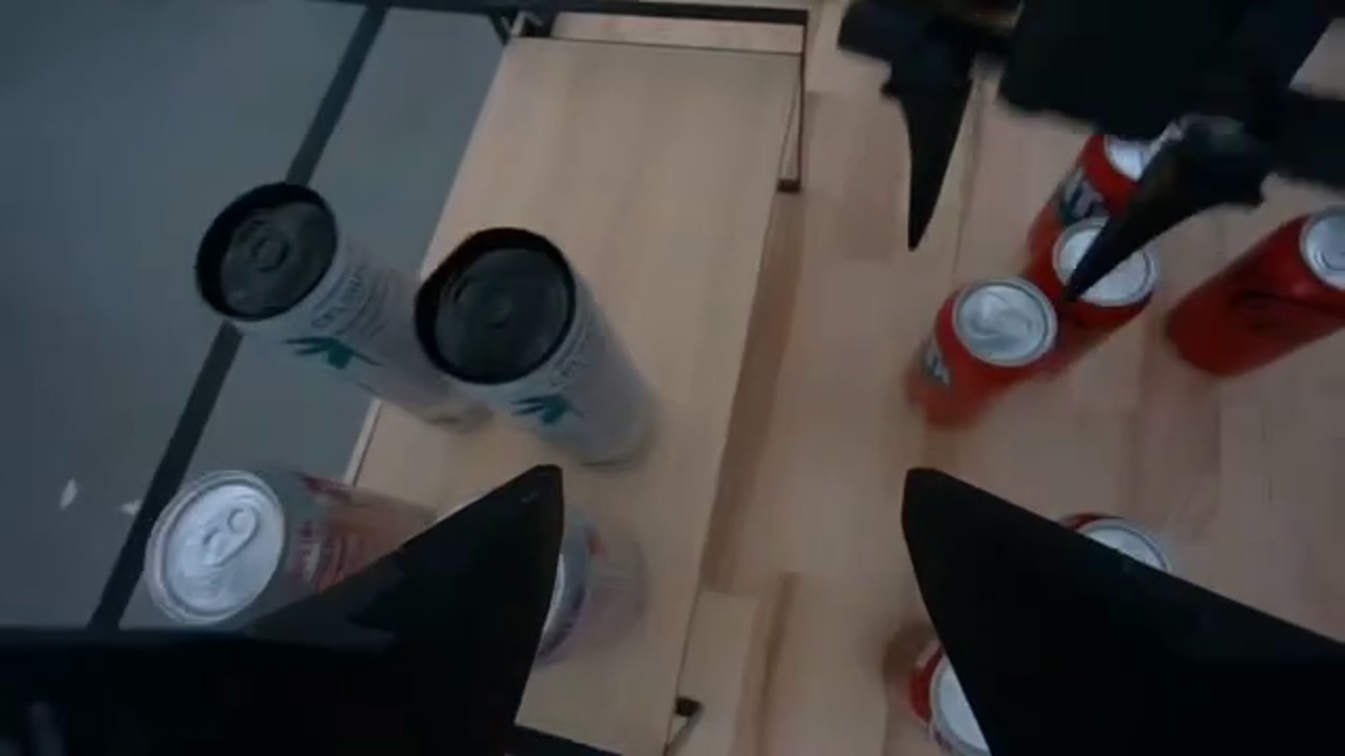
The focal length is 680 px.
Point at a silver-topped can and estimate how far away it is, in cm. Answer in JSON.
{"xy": [263, 534], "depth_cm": 23.9}
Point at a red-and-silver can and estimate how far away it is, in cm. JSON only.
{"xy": [1268, 305], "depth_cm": 38.7}
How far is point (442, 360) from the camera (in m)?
0.216
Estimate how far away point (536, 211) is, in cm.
40.9
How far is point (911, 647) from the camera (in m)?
0.440
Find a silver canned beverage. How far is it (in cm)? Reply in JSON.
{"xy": [291, 282], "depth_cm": 23.3}
